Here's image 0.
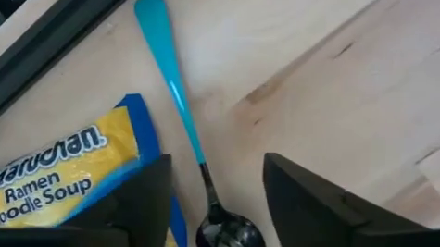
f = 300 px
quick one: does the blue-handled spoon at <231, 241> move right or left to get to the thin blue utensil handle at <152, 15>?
left
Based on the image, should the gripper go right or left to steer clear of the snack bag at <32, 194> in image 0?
right
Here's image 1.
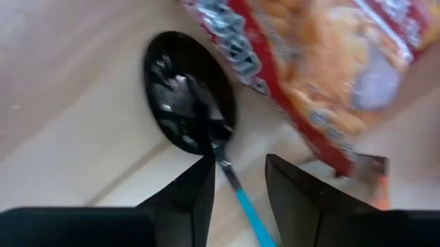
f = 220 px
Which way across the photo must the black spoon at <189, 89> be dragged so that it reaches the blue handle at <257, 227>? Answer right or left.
right
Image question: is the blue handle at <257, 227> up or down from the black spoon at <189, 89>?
down
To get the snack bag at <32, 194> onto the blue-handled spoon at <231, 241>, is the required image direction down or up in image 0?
down
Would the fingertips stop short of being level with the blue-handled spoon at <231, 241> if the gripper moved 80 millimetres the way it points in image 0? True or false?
False
